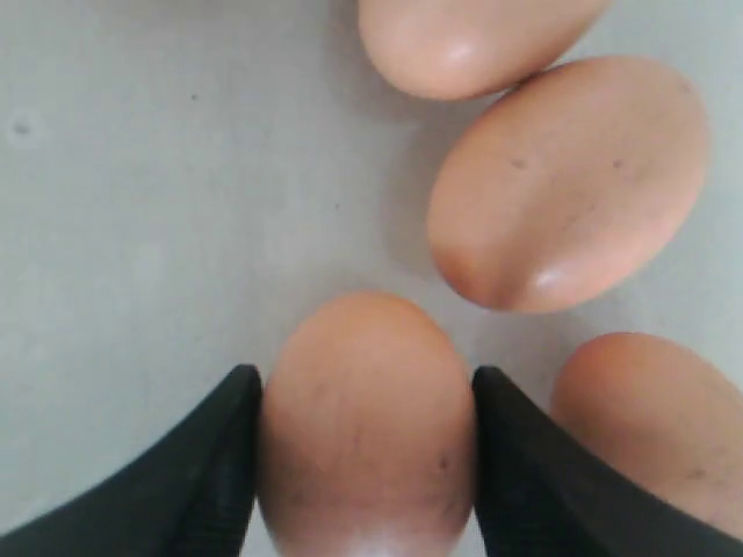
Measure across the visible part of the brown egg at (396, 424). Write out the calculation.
Actual span: about 3.6 cm
Opposite edges: (261, 424), (474, 424)
Span in pixels = 474 - 261 = 213 px
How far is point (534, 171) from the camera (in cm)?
9.9
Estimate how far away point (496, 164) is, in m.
0.10
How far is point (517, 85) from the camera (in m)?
0.11
